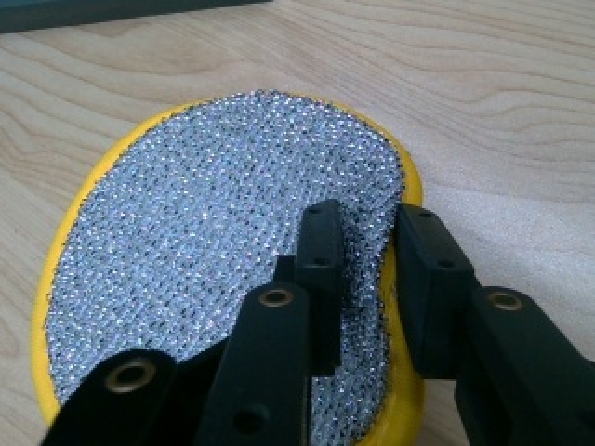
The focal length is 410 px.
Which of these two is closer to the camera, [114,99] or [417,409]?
[417,409]

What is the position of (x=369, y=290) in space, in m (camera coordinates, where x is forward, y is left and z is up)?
(0.087, -0.016, -0.015)

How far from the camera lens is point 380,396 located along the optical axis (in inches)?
3.09

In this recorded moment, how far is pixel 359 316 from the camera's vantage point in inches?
3.34

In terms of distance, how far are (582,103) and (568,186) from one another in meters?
0.03

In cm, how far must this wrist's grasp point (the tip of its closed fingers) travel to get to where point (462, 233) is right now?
3.4

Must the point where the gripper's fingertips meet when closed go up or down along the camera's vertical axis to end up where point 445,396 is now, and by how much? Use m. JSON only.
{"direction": "down", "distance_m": 0.042}

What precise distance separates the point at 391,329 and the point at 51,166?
15.2cm

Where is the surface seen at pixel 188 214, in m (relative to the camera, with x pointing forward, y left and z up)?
(0.101, 0.026, 0.002)

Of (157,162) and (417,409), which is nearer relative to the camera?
(417,409)

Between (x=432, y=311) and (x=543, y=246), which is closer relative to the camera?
(x=432, y=311)

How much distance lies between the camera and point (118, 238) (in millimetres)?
103

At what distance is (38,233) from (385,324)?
0.14m

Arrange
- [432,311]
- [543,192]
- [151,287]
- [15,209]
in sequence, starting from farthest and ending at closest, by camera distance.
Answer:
[15,209]
[543,192]
[151,287]
[432,311]

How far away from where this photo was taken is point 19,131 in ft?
0.59

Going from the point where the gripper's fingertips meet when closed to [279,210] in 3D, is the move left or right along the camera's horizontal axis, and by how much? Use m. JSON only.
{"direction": "left", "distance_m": 0.023}

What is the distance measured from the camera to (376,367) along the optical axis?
8.0 cm

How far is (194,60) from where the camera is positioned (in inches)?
6.66

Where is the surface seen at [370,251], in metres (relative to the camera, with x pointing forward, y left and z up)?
(0.091, -0.017, -0.007)

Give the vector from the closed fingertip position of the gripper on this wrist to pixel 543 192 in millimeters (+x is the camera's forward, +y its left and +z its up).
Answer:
(8, -58, 16)

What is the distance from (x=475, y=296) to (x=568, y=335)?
0.201 feet

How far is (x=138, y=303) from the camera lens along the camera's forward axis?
95mm

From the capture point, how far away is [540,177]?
12.1 centimetres

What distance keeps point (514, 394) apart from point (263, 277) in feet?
0.18

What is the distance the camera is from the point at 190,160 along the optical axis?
0.11 m

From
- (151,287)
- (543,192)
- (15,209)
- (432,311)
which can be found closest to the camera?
(432,311)

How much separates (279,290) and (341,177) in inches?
1.49
